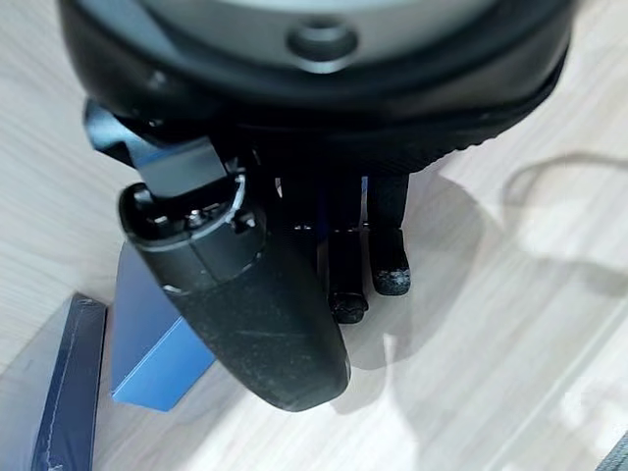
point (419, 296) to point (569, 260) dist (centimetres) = 5.6
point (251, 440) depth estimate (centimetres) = 14.4
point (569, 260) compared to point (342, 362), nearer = point (342, 362)
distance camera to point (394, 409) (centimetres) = 11.8
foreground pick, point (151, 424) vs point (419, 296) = point (419, 296)
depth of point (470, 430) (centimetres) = 10.1
